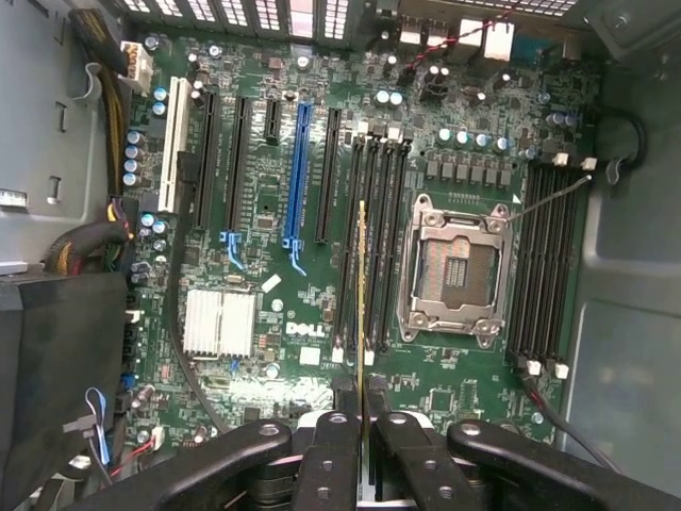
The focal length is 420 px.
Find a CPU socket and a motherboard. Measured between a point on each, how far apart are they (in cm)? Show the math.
CPU socket: at (458, 252), depth ≈ 29.2 cm
Motherboard: at (305, 135), depth ≈ 28.1 cm
Offset in the image plane ≈ 13.1 cm
Depth offset = 29.2 - 28.1 = 1.1 cm
Total distance = √(offset in the image plane² + depth offset²) = √(13.1² + 1.1²) = 13.1 cm
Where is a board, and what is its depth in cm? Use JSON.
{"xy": [441, 375], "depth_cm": 29.8}
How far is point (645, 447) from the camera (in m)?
0.232
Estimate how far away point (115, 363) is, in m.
0.250
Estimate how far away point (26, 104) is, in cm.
19.1
